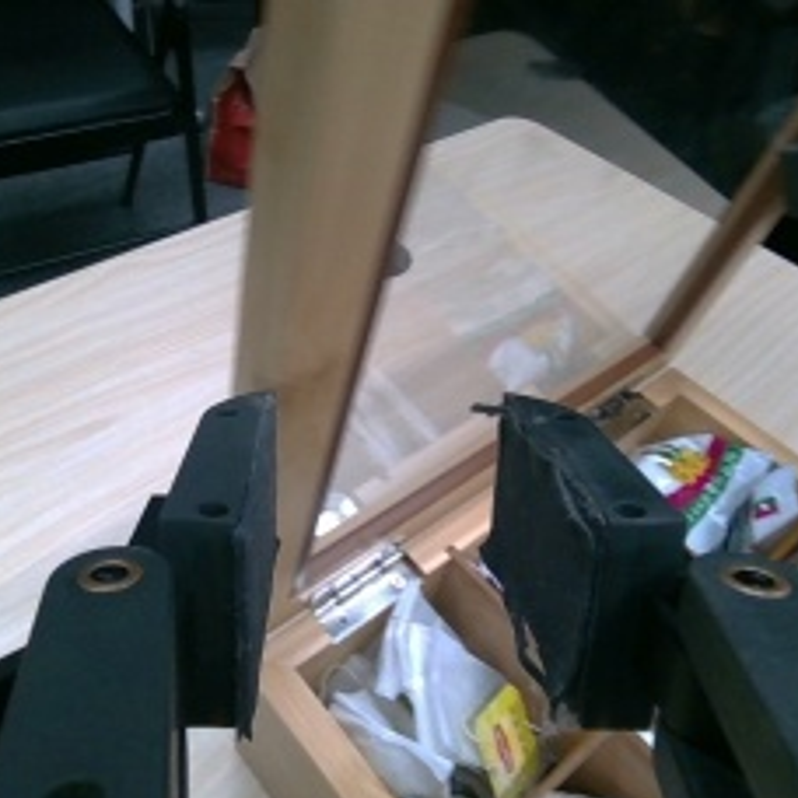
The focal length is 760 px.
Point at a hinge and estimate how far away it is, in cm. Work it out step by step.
Position in the image: (365, 589)
Edge pixels: (325, 624), (405, 555)
Apparent span = √((405 − 325)² + (624 − 555)²) = 106 px
True span ≈ 3.6 cm
Depth = focal length × true span ÷ apparent span = 760 × 3.6 ÷ 106 = 25.8 cm
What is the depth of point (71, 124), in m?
1.003
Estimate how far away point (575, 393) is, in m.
0.298
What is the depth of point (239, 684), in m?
0.079
